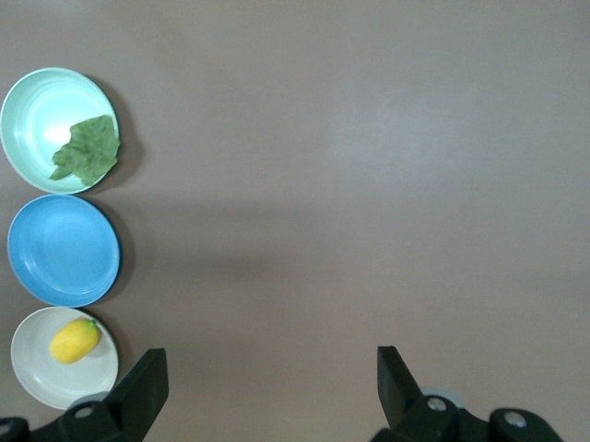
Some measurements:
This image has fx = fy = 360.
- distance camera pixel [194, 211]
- 0.599 meters
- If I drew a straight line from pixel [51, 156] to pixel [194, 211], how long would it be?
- 0.263 meters
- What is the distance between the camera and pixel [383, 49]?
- 0.537 meters
